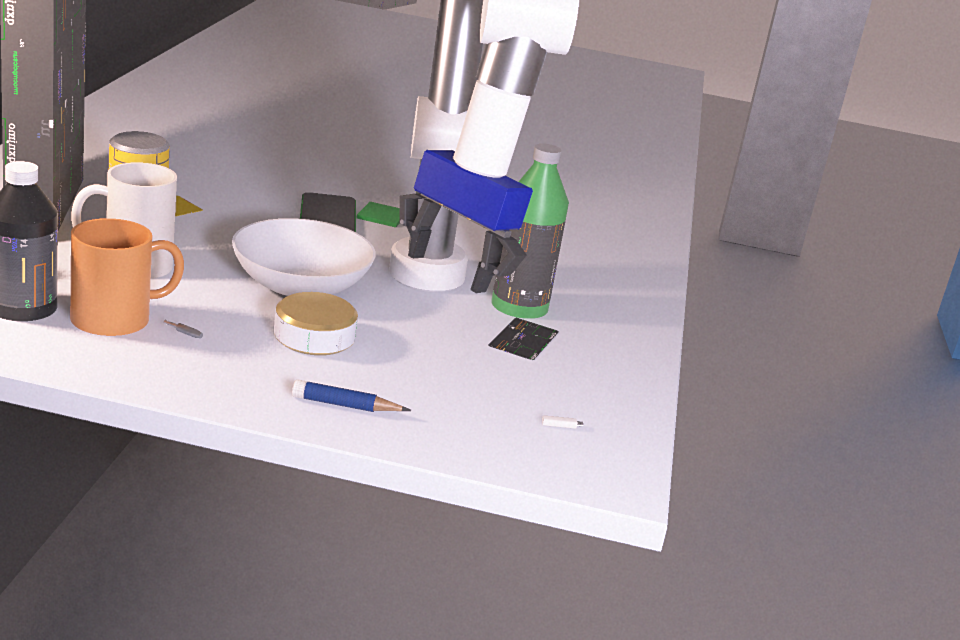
(1) Let me know the depth of the can near x=315, y=323. Give it in metres.
Solution: Depth: 1.30 m.
(2) camera to the marker near x=343, y=397 distance pls
Give it in metres.
Solution: Around 1.22 m.
(3) What's the distance from my viewpoint to the tile near x=380, y=214? Give it in metres.
Solution: Its depth is about 1.67 m.
